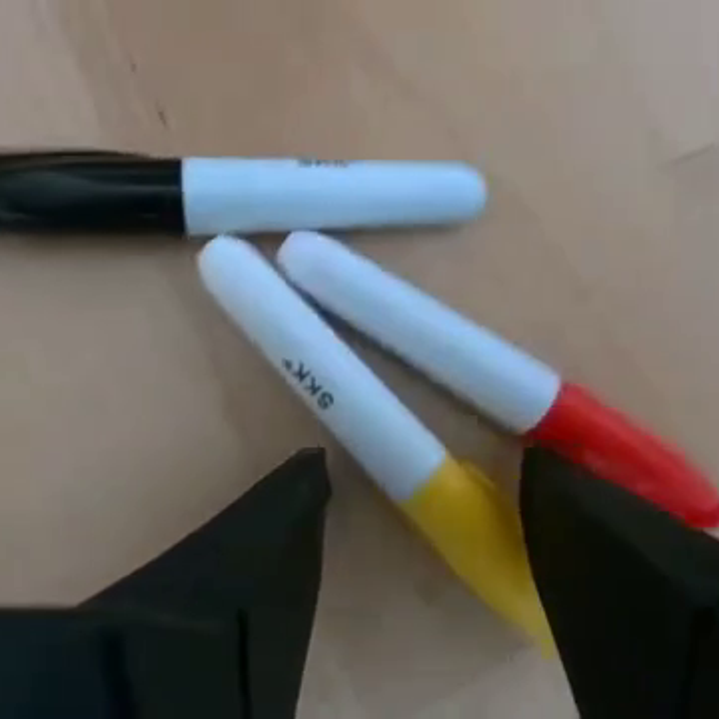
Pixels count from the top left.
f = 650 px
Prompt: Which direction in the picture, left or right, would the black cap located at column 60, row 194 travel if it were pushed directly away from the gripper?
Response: left

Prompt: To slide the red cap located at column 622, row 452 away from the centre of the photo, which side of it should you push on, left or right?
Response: left

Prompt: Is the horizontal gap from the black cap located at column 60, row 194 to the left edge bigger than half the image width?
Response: no

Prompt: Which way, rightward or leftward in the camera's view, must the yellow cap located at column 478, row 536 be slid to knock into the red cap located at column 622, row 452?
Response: rightward

